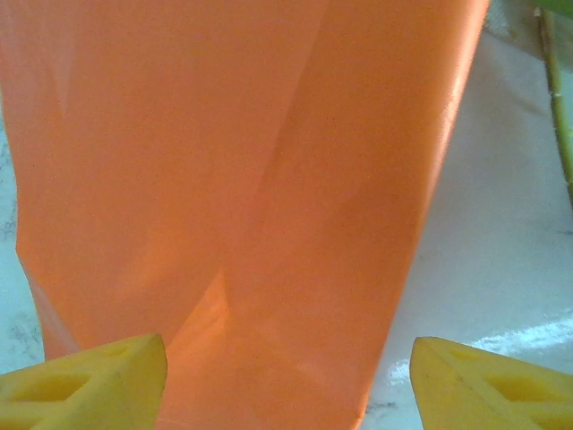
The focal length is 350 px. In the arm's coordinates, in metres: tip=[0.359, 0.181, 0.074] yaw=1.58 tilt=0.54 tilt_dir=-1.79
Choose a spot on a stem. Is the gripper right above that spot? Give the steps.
Stem: pixel (559, 107)
Where the gripper would land: (364, 266)
Offset right in the picture ~ 0.053 m
Offset up in the picture ~ 0.062 m
Picture right, in the arm's axes = (cos(yaw), sin(yaw)) = (cos(1.58), sin(1.58)) = (-0.009, 1.000)
Picture up, in the arm's axes = (-sin(yaw), cos(yaw)) = (-1.000, -0.009)
Move = offset right * picture right + offset up * picture up = 0.053 * (-0.009, 1.000) + 0.062 * (-1.000, -0.009) = (-0.062, 0.052) m
Goal = tip + move = (0.359, 0.181) + (-0.062, 0.052) = (0.297, 0.233) m
Distance to move = sqrt((-0.062)**2 + 0.052**2) = 0.081 m
Lined up (within 0.02 m)? 0.081 >= 0.02, so no
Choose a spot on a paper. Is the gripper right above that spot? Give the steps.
Paper: pixel (252, 179)
Where the gripper would land: (364, 266)
Offset right in the picture ~ -0.054 m
Offset up in the picture ~ 0.030 m
Picture right, in the arm's axes = (cos(yaw), sin(yaw)) = (cos(1.58), sin(1.58)) = (-0.009, 1.000)
Picture up, in the arm's axes = (-sin(yaw), cos(yaw)) = (-1.000, -0.009)
Move = offset right * picture right + offset up * picture up = -0.054 * (-0.009, 1.000) + 0.030 * (-1.000, -0.009) = (-0.030, -0.054) m
Goal = tip + move = (0.359, 0.181) + (-0.030, -0.054) = (0.329, 0.127) m
Distance to move = sqrt((-0.030)**2 + (-0.054)**2) = 0.062 m
Lined up (within 0.02 m)? 0.062 >= 0.02, so no
